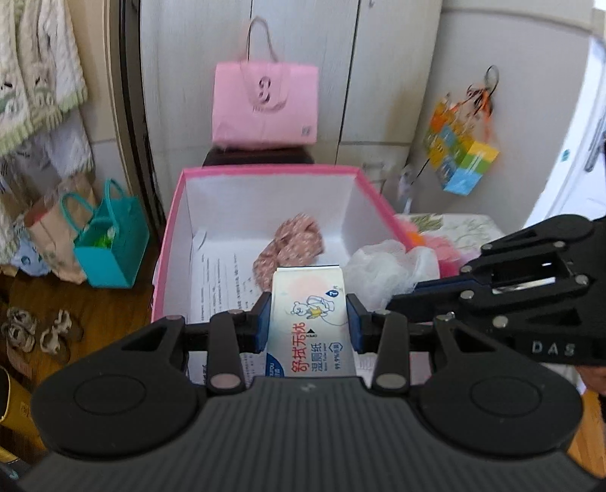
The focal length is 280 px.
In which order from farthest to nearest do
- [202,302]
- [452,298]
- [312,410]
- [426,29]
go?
[426,29] > [202,302] > [452,298] > [312,410]

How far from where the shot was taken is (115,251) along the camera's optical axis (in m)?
0.72

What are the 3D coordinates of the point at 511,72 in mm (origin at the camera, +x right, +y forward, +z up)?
(594, 556, 469)

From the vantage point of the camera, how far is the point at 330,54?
804 millimetres

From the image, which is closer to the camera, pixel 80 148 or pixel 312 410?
pixel 312 410

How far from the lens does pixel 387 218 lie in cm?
27.2

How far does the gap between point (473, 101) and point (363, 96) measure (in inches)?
15.94

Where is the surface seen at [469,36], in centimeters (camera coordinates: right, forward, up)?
(56.8, 68.3, 69.0)

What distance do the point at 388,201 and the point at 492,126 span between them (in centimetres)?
59.8

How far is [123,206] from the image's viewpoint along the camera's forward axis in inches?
32.43

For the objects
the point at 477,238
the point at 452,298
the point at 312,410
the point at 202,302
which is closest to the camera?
the point at 312,410

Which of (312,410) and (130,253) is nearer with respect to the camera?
(312,410)

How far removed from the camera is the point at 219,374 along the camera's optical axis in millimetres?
63

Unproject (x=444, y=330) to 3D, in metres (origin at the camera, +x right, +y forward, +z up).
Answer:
(0.046, 0.083, -0.033)

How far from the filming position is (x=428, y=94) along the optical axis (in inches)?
38.37

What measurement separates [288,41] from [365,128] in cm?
44.8

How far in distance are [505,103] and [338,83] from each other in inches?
22.07

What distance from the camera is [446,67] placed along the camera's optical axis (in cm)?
84.2

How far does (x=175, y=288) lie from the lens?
21.2 centimetres

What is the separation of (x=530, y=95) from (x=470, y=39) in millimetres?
347

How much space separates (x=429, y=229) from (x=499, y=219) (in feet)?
1.47

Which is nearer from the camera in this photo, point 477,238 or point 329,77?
point 477,238

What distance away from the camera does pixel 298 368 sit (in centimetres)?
11.3
